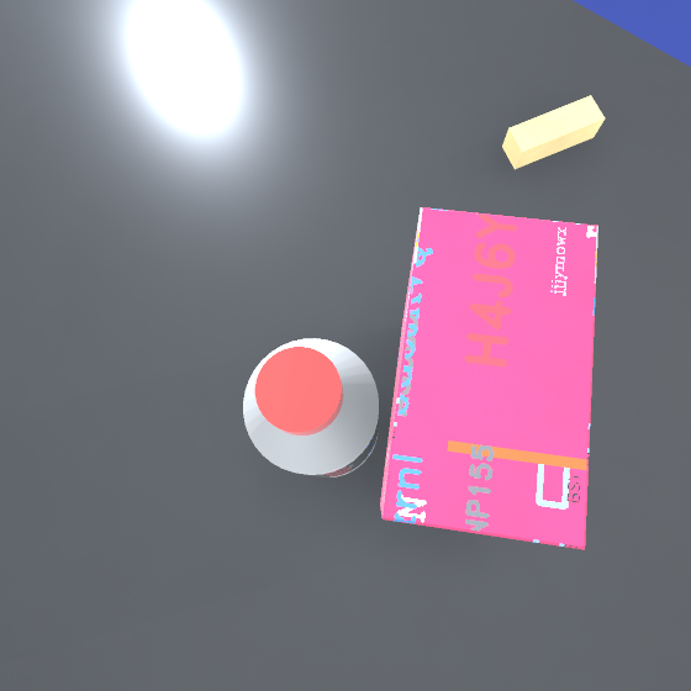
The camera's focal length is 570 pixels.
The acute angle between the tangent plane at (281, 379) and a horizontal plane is 0°.
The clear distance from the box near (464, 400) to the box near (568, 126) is 4.2 inches.
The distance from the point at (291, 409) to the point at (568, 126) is 9.9 inches.
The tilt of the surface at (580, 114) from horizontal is 0°.
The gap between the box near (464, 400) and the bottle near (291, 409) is 0.2 inches.
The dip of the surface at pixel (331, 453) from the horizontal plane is 59°.
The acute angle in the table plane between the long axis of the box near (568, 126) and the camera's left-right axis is 22°.
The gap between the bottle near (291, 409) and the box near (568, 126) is 6.5 inches.
